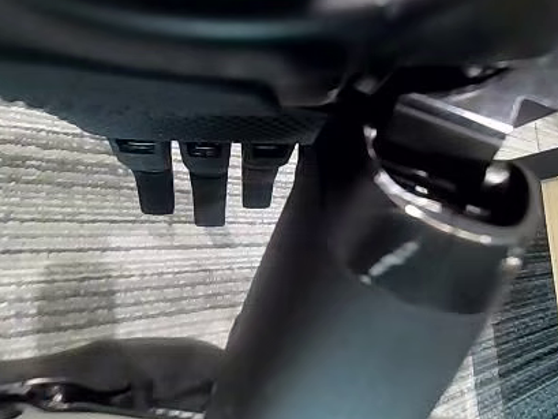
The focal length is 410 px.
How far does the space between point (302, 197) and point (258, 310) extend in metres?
0.03

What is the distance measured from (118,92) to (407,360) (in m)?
0.06

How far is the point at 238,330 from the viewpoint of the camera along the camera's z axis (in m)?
0.09

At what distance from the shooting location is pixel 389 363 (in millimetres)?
67

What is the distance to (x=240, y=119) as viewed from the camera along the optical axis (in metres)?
0.08

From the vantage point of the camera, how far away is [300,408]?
0.254 feet

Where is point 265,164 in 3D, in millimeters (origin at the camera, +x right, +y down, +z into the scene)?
(-4, -14, 129)

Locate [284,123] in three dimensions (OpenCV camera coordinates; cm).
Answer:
(0.1, -1.6, 7.7)

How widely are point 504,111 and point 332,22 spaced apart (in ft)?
0.10

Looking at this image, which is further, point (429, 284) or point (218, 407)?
point (218, 407)

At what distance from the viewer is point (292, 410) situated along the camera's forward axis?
7.9 cm

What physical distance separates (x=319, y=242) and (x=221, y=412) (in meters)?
0.05

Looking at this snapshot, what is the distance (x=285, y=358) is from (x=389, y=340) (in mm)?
20

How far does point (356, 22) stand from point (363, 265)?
3.2 centimetres

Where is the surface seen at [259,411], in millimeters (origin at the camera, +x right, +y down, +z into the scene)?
(-4, 41, 84)

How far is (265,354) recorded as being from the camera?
0.08 m

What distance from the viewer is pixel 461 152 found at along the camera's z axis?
0.07 metres

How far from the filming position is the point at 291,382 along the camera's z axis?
0.08 metres

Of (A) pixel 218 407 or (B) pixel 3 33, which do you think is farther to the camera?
(A) pixel 218 407

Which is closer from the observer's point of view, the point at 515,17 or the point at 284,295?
the point at 515,17

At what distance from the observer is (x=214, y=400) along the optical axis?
98 millimetres
